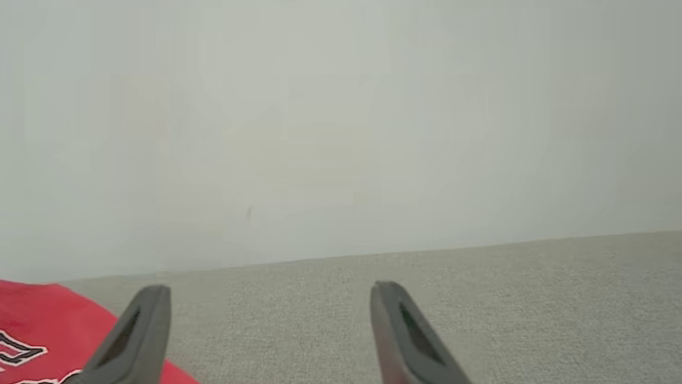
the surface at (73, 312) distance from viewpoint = 32.9cm
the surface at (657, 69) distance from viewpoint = 56.6cm
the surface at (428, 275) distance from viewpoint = 40.3cm
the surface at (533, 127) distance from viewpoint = 58.2cm
